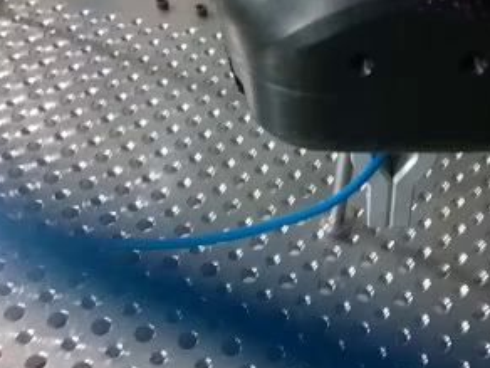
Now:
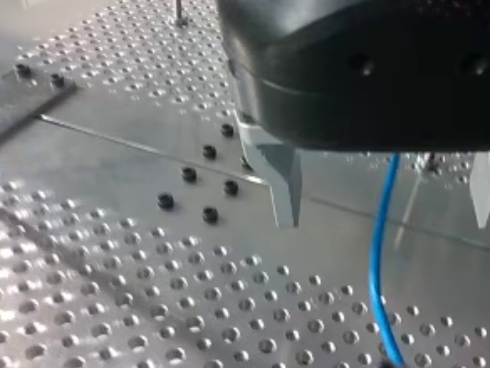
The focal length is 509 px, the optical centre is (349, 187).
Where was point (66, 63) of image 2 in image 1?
out of view
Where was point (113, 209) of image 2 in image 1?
[122, 11]
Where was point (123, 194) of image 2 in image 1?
[126, 0]
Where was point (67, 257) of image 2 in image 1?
[97, 45]
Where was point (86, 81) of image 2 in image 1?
out of view
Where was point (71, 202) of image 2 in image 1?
[85, 9]
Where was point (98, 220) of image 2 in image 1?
[112, 19]
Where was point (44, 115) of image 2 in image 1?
out of view
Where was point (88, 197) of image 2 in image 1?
[98, 4]
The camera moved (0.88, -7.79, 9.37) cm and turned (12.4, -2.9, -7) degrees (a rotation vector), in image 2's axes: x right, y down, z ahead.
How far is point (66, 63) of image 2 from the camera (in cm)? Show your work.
Same point in image 1: out of view, so can't triangulate
Depth ≈ 43.8 cm
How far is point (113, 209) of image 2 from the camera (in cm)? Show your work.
Same point in image 1: (122, 11)
Lens distortion: small
Without the rotation = (122, 11) rotated by (-12.4, 2.9, 7) degrees = (178, 107)
Shift in y = 107 - 209 = -102 px
Pixels from centre = 107 - 187 = -80 px
Depth = (focal length · move down - pixels from centre · move ahead) / shift = (509 · (-7.79) - (-80) · 9.37) / (-102) = (-3965.11 - (-749.6)) / (-102) = -3215.51 / (-102) = 31.5 cm
